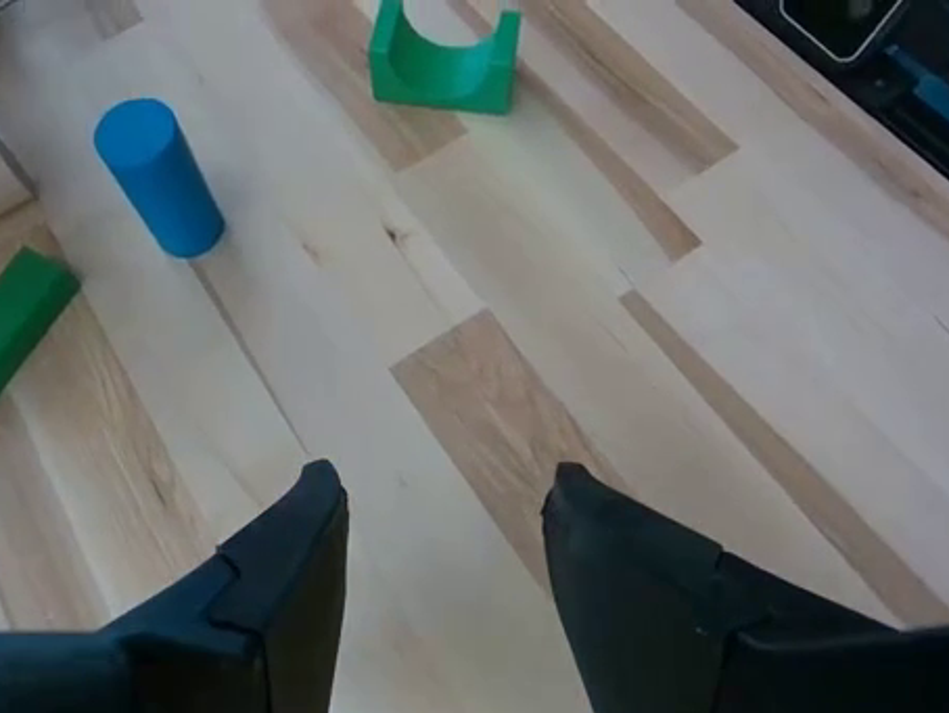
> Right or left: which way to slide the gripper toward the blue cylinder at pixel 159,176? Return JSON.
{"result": "left"}
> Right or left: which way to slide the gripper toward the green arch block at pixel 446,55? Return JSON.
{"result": "right"}
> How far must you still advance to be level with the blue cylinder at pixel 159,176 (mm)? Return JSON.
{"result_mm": 150}
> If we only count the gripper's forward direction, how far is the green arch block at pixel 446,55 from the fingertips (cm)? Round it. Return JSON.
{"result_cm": 23}
